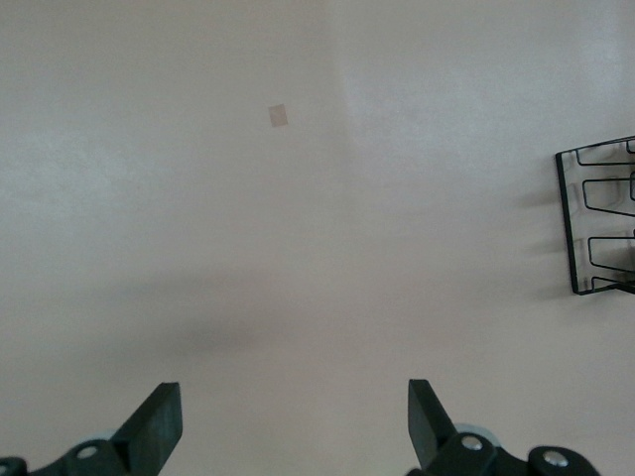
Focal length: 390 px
(1) The holder at 572,219 and the spot at 335,137: distance? I need it in inches.
Solution: 15.2 in
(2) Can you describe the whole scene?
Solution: A plain off-white surface with soft shadows and faint reflections fills most of the view. A black wire rack is partly visible at the right edge, and a small beige square mark sits on the surface in the upper part. Two dark gripper fingers reach in from the bottom corners.
(3) Find the depth of the holder at 572,219. I need it in inches.
Solution: 23.1 in
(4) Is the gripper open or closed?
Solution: The gripper is open.
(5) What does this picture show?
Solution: It shows a pale, mostly bare surface with a black wire rack at the right edge and two dark gripper fingers at the bottom.
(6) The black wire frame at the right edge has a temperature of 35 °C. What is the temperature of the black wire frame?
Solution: The black wire frame is at 35 °C.
